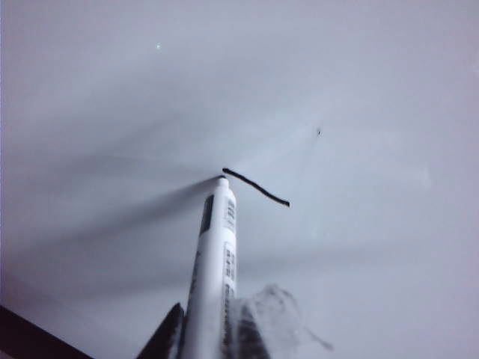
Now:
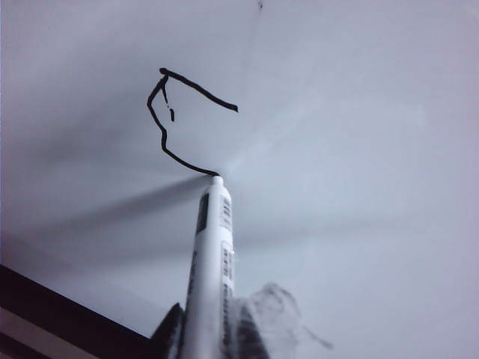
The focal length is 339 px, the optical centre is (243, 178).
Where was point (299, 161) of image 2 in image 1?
[343, 252]
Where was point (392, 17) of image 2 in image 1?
[432, 149]
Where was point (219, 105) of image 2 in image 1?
[272, 200]
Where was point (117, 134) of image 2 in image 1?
[173, 215]
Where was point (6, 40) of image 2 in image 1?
[84, 133]
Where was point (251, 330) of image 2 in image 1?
on the gripper
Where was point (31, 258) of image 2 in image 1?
[62, 316]
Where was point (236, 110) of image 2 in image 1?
[287, 205]
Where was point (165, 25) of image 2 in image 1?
[233, 136]
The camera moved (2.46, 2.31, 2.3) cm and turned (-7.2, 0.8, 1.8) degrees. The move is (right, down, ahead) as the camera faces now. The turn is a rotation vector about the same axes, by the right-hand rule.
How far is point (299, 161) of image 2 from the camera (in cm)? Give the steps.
Match in image 1: (343, 252)
Lens distortion: small
Without the rotation = (343, 252) rotated by (7.2, -0.8, -1.8) degrees = (338, 205)
Parallax in y = 205 - 161 = 44 px
Pixels from centre = 205 - 178 = 27 px
Depth = (focal length · move down - pixels from centre · move ahead) / parallax = (339 · 2.31 - 27 · 2.3) / 44 = (783.09 - 62.1) / 44 = 720.99 / 44 = 16.4 cm
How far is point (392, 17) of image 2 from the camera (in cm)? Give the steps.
Match in image 1: (432, 149)
Lens distortion: small
Without the rotation = (432, 149) rotated by (7.2, -0.8, -1.8) degrees = (428, 100)
Parallax in y = 100 - 17 = 83 px
Pixels from centre = 100 - 178 = -78 px
Depth = (focal length · move down - pixels from centre · move ahead) / parallax = (339 · 2.31 - (-78) · 2.3) / 83 = (783.09 - (-179.4)) / 83 = 962.49 / 83 = 11.6 cm
